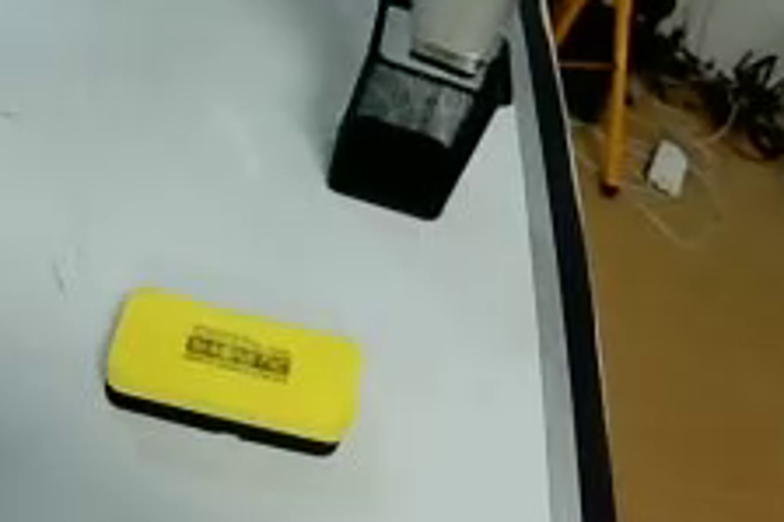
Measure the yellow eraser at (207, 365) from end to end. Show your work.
True size ≈ 10.7 cm
Edges: (114, 342), (355, 402)
Size in the image = √((355 − 114)² + (402 − 342)²) = 248 px
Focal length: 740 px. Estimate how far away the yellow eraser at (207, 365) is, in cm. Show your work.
Distance from the camera = focal length × true size / size in the image = 740 × 10.7 / 248 = 31.9 cm
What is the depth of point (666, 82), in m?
2.442
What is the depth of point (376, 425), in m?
0.346
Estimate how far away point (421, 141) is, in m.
0.395
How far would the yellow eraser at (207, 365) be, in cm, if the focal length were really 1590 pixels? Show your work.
Distance from the camera = focal length × true size / size in the image = 1590 × 10.7 / 248 = 68.6 cm
